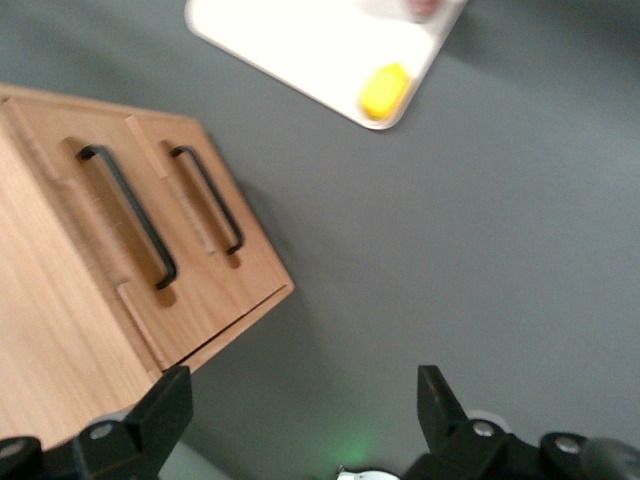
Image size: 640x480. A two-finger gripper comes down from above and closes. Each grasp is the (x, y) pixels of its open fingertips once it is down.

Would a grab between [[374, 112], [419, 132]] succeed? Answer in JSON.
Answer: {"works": false, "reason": "finger_hits_object"}

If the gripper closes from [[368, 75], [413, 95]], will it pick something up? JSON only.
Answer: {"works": true}

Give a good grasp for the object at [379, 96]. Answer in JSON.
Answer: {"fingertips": [[363, 81], [407, 107]]}

